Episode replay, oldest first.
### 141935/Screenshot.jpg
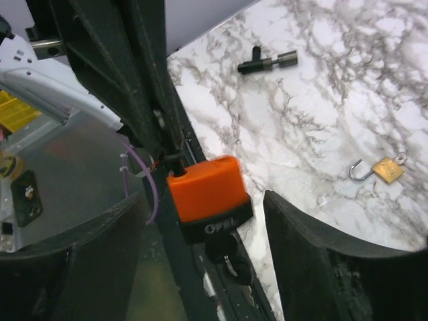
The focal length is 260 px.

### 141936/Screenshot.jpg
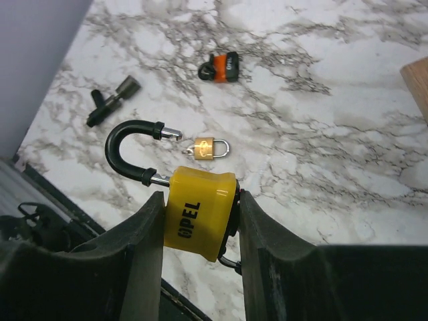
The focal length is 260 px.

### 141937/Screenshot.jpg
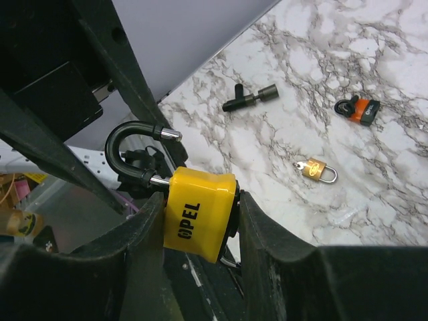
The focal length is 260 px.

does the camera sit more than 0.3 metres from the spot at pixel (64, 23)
nope
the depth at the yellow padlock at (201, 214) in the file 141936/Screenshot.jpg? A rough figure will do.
0.14 metres
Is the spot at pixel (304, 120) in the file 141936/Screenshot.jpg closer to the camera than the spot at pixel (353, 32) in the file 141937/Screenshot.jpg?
yep
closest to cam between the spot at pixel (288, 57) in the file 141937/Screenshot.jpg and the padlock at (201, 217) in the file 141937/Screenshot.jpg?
the padlock at (201, 217) in the file 141937/Screenshot.jpg
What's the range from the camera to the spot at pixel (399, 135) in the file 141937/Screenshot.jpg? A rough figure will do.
0.44 metres
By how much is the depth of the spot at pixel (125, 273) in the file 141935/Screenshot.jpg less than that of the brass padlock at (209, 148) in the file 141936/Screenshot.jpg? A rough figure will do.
0.31 metres
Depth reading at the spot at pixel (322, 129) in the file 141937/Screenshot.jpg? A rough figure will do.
0.51 metres
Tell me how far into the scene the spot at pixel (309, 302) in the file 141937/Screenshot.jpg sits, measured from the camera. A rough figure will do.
0.04 metres
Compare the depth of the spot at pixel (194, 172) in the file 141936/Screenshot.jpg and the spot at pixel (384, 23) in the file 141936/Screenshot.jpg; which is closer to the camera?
the spot at pixel (194, 172) in the file 141936/Screenshot.jpg
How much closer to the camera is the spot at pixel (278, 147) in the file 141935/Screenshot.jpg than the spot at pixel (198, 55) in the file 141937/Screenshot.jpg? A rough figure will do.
0.23 metres
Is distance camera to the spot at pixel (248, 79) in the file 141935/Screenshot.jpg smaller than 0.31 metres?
nope
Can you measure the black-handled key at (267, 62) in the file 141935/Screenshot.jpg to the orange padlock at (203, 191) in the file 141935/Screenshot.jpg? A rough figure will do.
0.49 metres
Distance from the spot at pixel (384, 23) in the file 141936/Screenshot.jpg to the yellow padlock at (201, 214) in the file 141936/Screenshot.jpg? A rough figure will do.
0.40 metres
